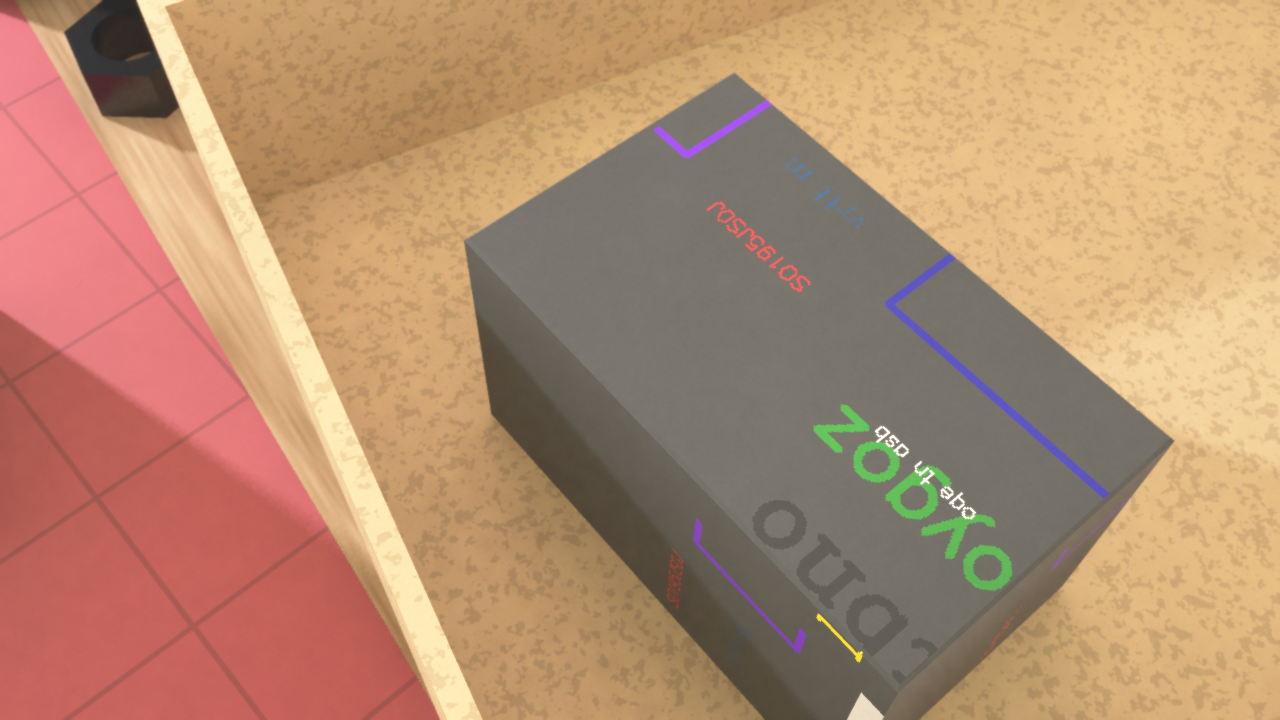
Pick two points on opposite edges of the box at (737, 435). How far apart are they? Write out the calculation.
True size ≈ 9.9 cm
Endpoints: (614, 551), (942, 246)
Size in pixels = √((942 − 614)² + (551 − 246)²) = 448 px
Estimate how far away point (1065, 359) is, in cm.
24.3
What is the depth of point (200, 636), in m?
0.29
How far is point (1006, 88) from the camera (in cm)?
37.8
